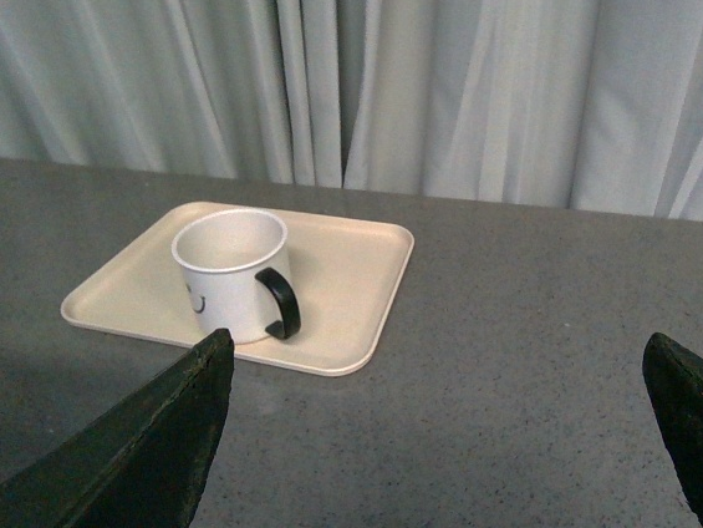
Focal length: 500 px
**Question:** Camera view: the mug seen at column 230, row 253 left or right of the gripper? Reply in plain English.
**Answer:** Relative to the gripper, the mug seen at column 230, row 253 is on the left.

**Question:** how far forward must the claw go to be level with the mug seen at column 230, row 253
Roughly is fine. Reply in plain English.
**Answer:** To be level with the mug seen at column 230, row 253, the gripper must still advance 31 centimetres.

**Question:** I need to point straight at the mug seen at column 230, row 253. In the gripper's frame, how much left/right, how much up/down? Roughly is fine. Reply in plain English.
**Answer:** Aligning the claw with the mug seen at column 230, row 253 in gripper coordinates takes 16 centimetres to the left and 17 centimetres down.

